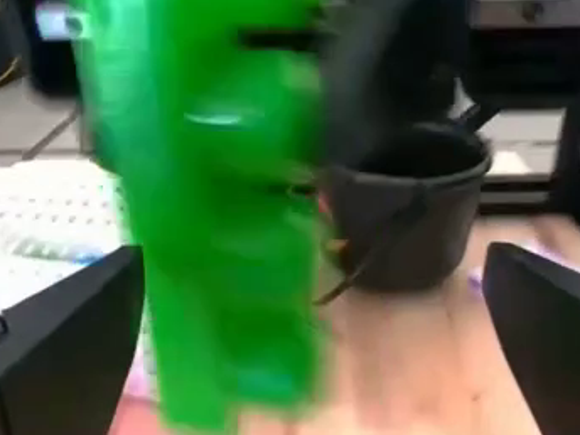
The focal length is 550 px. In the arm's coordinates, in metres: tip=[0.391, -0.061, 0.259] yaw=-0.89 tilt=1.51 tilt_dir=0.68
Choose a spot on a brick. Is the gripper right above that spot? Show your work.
Brick: pixel (216, 150)
Where the gripper would land: (319, 265)
Gap right in the picture ≈ -0.019 m
Gap up in the picture ≈ 0.002 m
Picture right, in the arm's axes = (cos(yaw), sin(yaw)) = (cos(-0.89), sin(-0.89)) = (0.629, -0.777)
Picture up, in the arm's axes = (-sin(yaw), cos(yaw)) = (0.777, 0.629)
Move = gap right * picture right + gap up * picture up = -0.019 * (0.629, -0.777) + 0.002 * (0.777, 0.629) = (-0.010, 0.016) m
Goal = tip + move = (0.391, -0.061) + (-0.010, 0.016) = (0.381, -0.045) m
Distance to move = sqrt((-0.010)^2 + 0.016^2) = 0.019 m
Lined up (within 0.02 m)? 0.019 < 0.02, so yes
